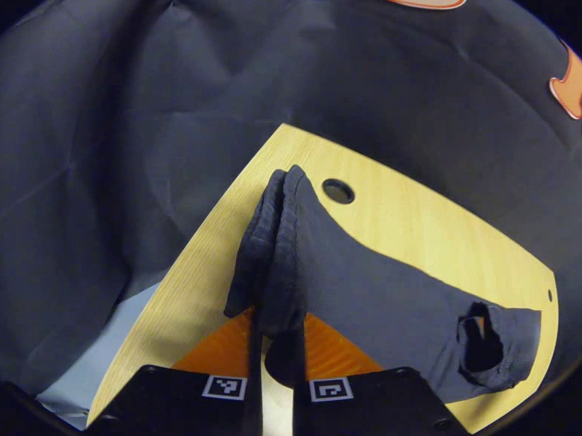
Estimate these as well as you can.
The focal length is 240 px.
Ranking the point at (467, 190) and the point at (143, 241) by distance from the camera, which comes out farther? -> point at (143, 241)
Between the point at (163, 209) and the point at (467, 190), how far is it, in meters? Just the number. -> 0.837
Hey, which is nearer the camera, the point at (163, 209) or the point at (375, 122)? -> point at (375, 122)
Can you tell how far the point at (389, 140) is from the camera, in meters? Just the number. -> 0.519
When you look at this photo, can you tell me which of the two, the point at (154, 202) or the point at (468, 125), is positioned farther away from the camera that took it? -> point at (154, 202)
